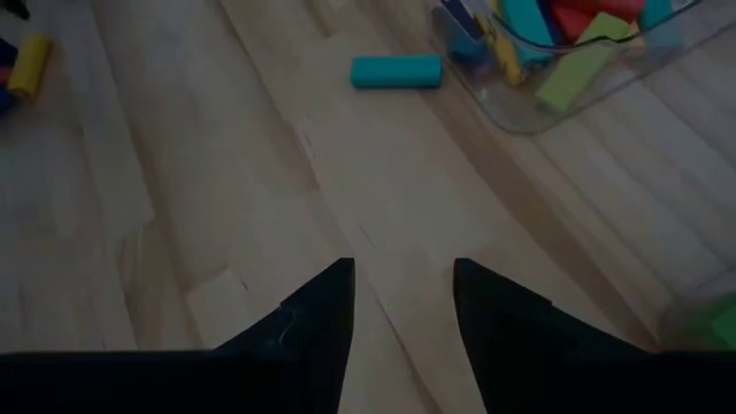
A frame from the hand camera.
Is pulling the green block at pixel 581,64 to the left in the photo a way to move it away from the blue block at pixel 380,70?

No.

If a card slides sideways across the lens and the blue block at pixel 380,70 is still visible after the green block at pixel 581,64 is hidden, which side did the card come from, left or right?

Right.

